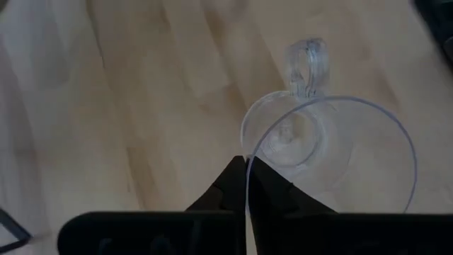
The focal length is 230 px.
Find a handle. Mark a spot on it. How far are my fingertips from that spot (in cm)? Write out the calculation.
Where the fingertips would meet: pixel (249, 169), depth: about 11.0 cm
Handle: pixel (307, 52), depth: about 24.0 cm
Forward = object depth - fingertip depth = 24.0 - 11.0 = 13.0 cm
Right of the fingertips: about 7.3 cm
Down from the fingertips: about -10.0 cm
Distance = sqrt(forward^2 + right^2 + down^2) = sqrt(13.0^2 + 7.3^2 + (-10.0)^2) = 18.0 cm
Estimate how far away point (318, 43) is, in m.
0.240
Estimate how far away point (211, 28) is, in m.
0.260
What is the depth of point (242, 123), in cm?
23.9
